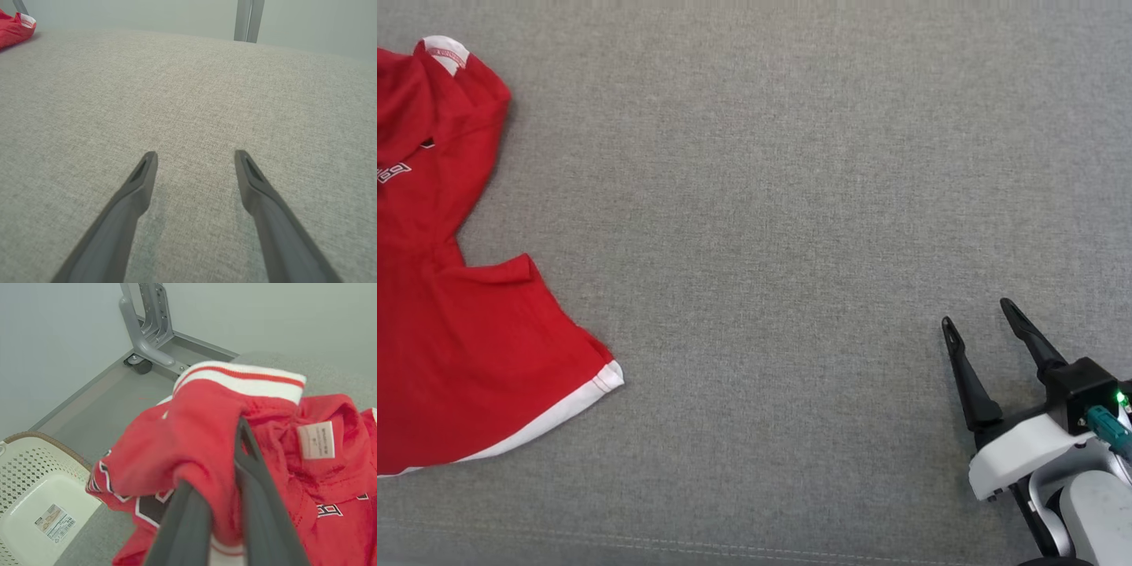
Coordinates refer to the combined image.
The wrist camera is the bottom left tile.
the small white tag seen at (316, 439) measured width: 1.0in
